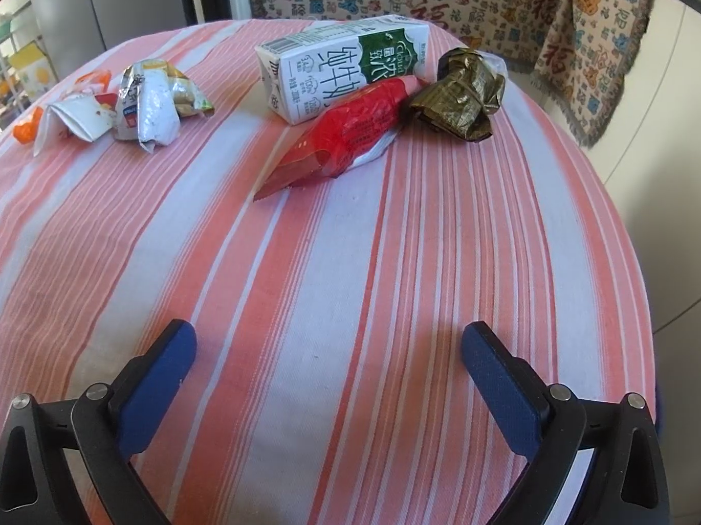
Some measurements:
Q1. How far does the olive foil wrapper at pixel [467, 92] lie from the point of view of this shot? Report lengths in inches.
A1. about 6.2 in

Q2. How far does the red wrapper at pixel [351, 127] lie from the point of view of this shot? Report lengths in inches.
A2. about 5.7 in

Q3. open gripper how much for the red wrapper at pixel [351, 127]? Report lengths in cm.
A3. about 2.7 cm

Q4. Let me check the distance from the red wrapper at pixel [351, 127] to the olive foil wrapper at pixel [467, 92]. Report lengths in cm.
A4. about 7.9 cm

